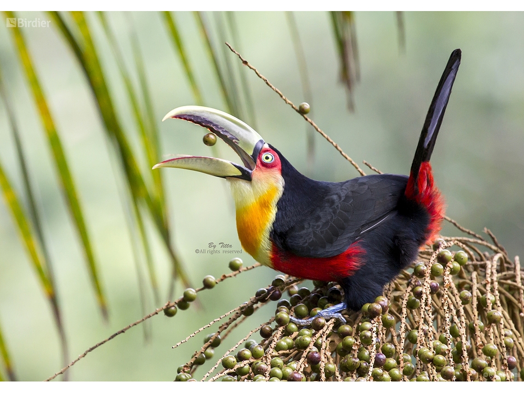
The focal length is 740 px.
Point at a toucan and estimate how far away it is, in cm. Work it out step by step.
Pixel: (327, 210)
Opposite edges: (155, 167), (440, 227)
Apparent span = sqrt((440 - 155)**2 + (227 - 167)**2) = 291 px
Actual span ~ 27.9 cm
Distance from the camera = focal length * actual span / apparent span = 740 * 27.9 / 291 = 70.9 cm
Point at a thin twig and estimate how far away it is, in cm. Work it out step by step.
Pixel: (297, 111)
Opposite edges: (225, 42), (365, 174)
Apparent span = sqrt((365 - 225)**2 + (174 - 42)**2) = 192 px
Actual span ~ 18.7 cm
Distance from the camera = focal length * actual span / apparent span = 740 * 18.7 / 192 = 72.1 cm
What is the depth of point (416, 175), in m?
0.705
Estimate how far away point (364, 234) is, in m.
0.713
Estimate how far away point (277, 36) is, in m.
0.951
